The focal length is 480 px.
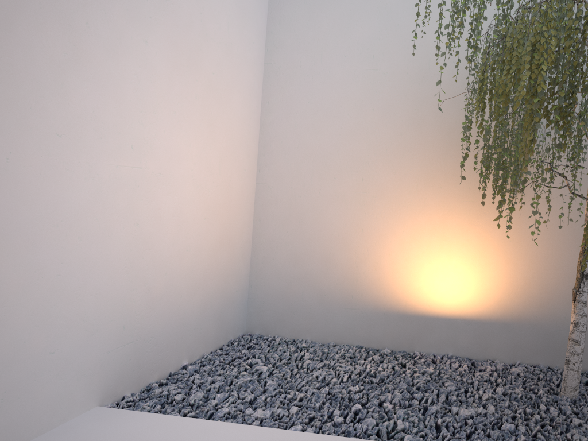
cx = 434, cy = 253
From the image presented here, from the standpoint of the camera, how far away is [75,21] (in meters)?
1.91

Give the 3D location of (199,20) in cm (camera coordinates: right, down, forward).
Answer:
(-132, -131, 272)

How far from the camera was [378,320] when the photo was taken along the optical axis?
143 inches

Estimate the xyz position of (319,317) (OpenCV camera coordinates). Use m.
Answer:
(-0.83, 0.49, 3.67)

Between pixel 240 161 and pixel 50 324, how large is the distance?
1693mm

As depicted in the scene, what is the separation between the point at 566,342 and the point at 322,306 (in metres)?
1.83

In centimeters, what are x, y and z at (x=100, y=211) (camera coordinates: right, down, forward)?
(-147, -19, 215)

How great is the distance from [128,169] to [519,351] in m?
2.70

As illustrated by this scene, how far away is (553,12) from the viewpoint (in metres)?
1.85

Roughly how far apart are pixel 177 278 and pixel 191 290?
174 mm

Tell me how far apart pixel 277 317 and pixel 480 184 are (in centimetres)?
183

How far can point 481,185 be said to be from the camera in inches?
129

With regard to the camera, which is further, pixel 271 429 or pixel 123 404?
pixel 123 404

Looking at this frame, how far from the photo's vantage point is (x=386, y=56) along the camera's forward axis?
3463 millimetres

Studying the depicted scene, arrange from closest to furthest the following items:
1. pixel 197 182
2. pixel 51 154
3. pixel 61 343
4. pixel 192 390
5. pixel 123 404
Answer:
1. pixel 51 154
2. pixel 61 343
3. pixel 123 404
4. pixel 192 390
5. pixel 197 182

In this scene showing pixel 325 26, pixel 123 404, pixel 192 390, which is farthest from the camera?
pixel 325 26

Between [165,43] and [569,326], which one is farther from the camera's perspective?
[569,326]

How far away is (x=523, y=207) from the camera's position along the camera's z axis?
346 centimetres

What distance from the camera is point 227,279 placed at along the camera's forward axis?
335cm

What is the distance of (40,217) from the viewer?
1.86 meters

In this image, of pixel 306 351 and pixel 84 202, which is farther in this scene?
pixel 306 351

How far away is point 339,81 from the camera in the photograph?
3507 mm

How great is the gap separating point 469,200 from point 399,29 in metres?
1.32
